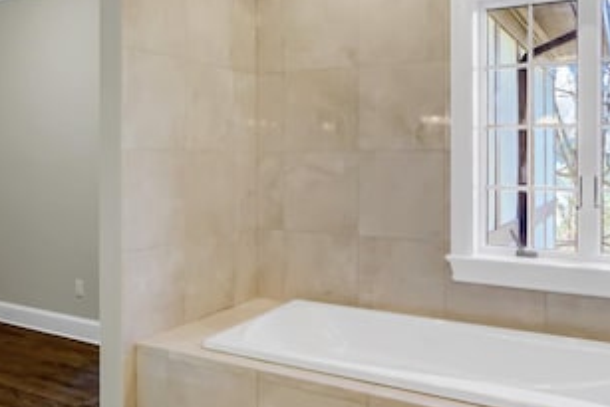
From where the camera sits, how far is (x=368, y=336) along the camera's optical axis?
131 inches

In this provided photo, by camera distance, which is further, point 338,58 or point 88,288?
point 88,288

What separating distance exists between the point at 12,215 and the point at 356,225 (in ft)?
9.33

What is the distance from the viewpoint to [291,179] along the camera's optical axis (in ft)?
12.2

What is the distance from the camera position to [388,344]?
3.29 metres

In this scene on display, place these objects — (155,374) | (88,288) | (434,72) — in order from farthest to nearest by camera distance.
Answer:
1. (88,288)
2. (434,72)
3. (155,374)

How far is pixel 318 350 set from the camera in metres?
3.31

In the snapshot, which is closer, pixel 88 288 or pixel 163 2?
pixel 163 2

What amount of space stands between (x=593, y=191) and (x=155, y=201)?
1971 mm

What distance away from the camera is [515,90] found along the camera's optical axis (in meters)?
3.34

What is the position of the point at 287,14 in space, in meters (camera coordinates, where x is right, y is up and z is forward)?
(-0.11, 1.03, 3.71)

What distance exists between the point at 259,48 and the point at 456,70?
1.13 metres

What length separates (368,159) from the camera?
11.5ft

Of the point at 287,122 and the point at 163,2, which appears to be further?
the point at 287,122

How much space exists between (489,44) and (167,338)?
209 centimetres

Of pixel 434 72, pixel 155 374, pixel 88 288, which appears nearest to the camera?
pixel 155 374

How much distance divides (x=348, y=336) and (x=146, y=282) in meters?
1.07

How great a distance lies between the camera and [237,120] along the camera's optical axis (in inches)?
143

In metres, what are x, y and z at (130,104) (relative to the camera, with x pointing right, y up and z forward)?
(-0.77, 0.44, 2.88)

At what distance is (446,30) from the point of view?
3311 millimetres

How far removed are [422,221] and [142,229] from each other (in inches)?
54.6

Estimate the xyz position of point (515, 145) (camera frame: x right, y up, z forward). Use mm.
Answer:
(1000, 271, 3347)

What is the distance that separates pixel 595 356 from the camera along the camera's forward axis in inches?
112
